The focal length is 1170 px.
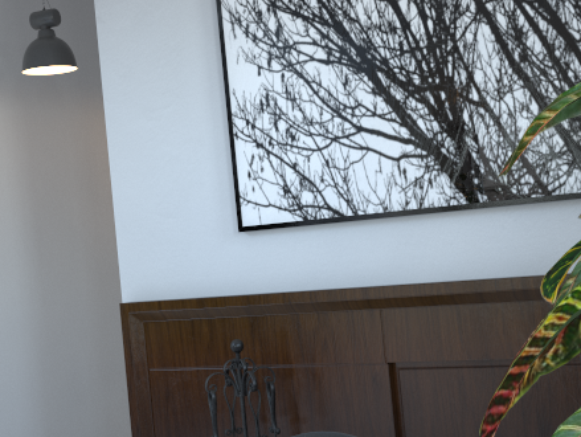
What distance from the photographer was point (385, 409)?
4810 mm

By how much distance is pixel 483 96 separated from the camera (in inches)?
180

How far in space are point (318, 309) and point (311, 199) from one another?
46cm

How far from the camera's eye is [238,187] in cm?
510

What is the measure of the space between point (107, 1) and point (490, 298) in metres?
2.27

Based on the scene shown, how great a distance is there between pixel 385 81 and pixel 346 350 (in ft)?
3.66

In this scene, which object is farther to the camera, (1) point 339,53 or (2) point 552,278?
(1) point 339,53

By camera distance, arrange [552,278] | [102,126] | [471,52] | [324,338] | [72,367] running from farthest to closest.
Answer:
[102,126]
[72,367]
[324,338]
[471,52]
[552,278]

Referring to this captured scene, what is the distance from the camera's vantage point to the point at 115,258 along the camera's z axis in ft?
24.9

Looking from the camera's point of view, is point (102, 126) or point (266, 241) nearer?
point (266, 241)

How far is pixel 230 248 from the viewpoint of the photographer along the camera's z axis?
5.17 metres

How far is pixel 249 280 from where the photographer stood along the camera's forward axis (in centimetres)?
513

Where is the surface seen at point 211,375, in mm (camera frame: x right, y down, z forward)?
(-328, 645, 4825)

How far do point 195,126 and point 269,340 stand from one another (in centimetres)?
101

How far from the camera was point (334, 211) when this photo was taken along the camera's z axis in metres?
4.89

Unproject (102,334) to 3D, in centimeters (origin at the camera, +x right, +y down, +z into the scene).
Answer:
(-119, 73, 738)

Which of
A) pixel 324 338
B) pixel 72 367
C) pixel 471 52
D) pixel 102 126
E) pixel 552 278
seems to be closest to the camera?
pixel 552 278

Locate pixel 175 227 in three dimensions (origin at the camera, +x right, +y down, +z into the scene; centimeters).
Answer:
(-52, 4, 531)

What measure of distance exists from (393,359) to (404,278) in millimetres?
329

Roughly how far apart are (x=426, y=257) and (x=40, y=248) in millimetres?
2999

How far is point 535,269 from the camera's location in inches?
178

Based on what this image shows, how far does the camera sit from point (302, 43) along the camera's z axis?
4925 mm
